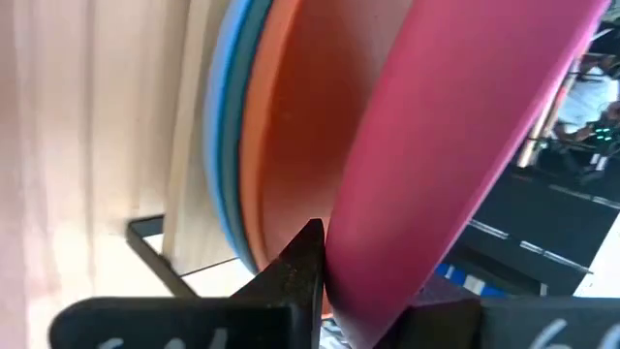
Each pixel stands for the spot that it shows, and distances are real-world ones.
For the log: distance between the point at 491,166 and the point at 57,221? 17.6 cm.
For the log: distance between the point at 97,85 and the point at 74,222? 6.7 cm.
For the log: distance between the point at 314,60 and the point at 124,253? 15.2 cm.
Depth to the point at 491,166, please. 5.0 cm.
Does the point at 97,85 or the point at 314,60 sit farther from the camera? The point at 97,85.
